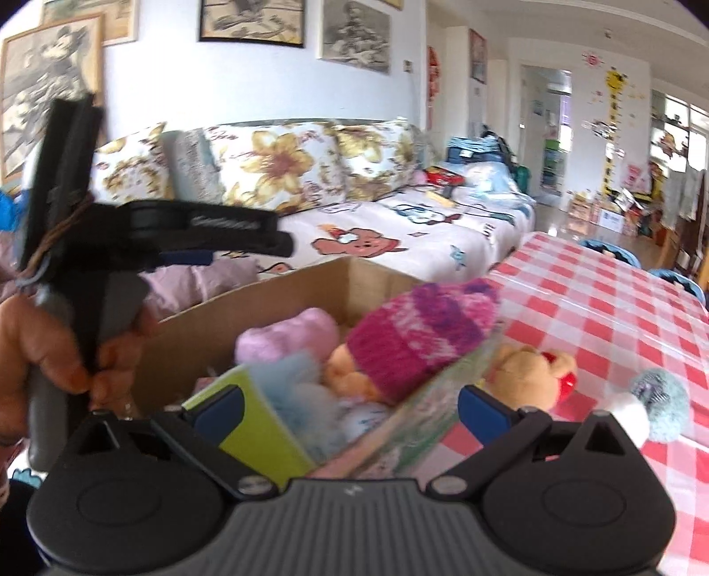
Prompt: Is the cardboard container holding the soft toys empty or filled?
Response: Filled

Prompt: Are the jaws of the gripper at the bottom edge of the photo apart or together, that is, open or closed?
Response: Open

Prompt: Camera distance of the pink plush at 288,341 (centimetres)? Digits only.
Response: 29.3

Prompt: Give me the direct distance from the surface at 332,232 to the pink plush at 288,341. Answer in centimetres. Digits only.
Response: 77.0

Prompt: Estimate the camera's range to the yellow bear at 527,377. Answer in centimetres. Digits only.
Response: 25.9

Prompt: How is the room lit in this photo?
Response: The room is brightly lit, with daylight coming through windows in the background.

